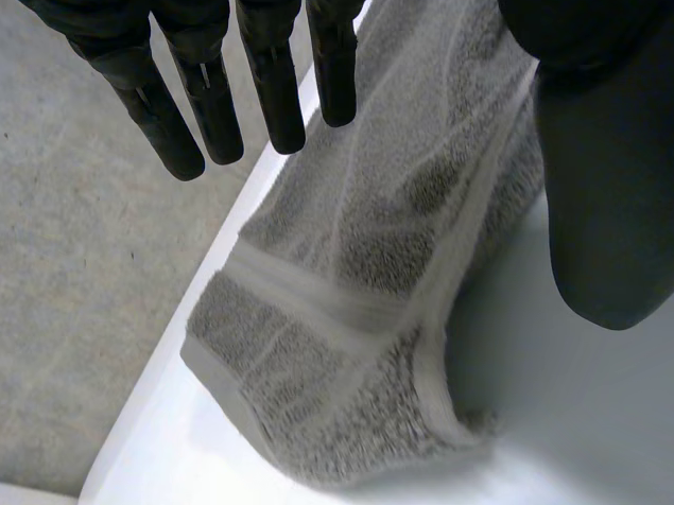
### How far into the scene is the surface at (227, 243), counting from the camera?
627 millimetres

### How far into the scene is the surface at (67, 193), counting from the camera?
608 millimetres

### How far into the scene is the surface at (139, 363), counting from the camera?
659 millimetres

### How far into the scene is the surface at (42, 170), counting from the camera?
594 millimetres

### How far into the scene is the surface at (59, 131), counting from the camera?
602 millimetres

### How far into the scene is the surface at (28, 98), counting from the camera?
583 millimetres

